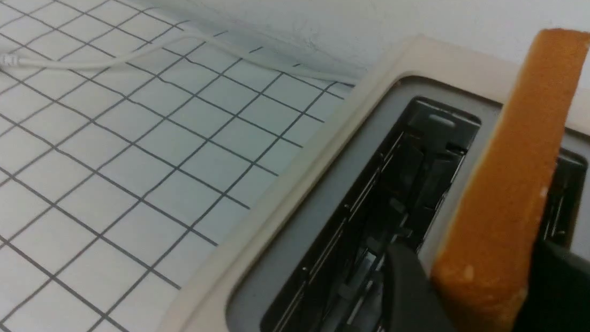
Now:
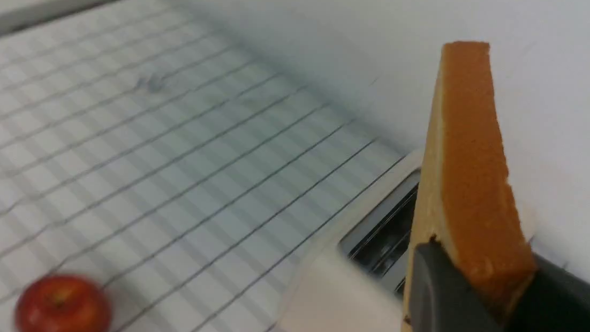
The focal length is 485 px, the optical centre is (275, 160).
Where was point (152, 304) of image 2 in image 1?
out of view
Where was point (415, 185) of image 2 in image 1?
[406, 104]
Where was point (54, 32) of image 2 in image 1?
out of view
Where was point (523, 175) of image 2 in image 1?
hidden
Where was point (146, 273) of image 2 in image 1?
out of view
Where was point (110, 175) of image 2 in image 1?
out of view
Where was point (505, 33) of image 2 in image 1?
out of view
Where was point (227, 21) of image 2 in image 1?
out of view
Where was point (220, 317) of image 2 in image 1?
out of view
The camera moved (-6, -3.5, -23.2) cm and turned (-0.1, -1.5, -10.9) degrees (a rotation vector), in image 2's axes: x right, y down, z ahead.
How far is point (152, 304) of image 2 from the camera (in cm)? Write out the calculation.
Match in image 1: out of view, so can't triangulate
Depth by eye ≈ 49.4 cm
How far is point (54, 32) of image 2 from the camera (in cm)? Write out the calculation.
Match in image 1: out of view, so can't triangulate
Depth by eye ≈ 77.2 cm
